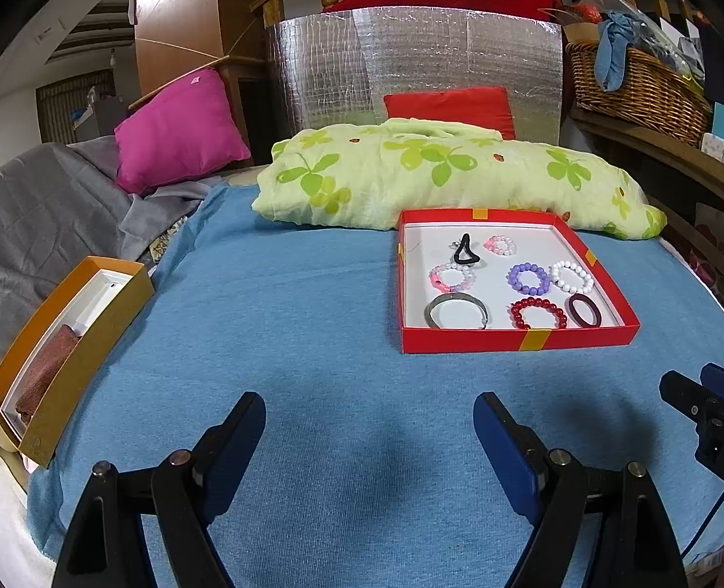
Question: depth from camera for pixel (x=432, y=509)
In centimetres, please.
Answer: Around 16.1 cm.

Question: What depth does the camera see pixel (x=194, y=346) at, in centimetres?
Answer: Around 31.1 cm.

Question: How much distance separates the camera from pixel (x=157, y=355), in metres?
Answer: Around 0.307 m.

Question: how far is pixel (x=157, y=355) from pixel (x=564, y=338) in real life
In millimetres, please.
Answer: Around 454 mm.

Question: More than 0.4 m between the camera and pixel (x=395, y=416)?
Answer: No.

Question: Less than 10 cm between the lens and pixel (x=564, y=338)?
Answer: No.

